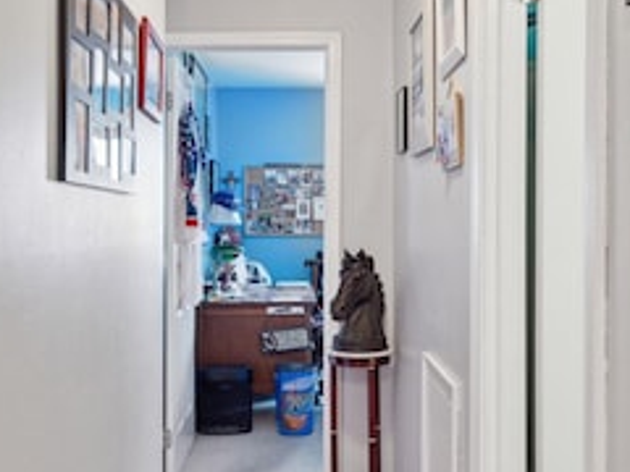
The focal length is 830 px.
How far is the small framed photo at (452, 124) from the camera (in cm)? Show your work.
Opposite edges: (451, 90), (450, 171)
Real size ~ 22.3 cm
Size in pixels = sqrt((451 - 450)**2 + (171 - 90)**2) = 81 px
Distance from the camera = focal length * real size / size in pixels = 830 * 22.3 / 81 = 228.5 cm
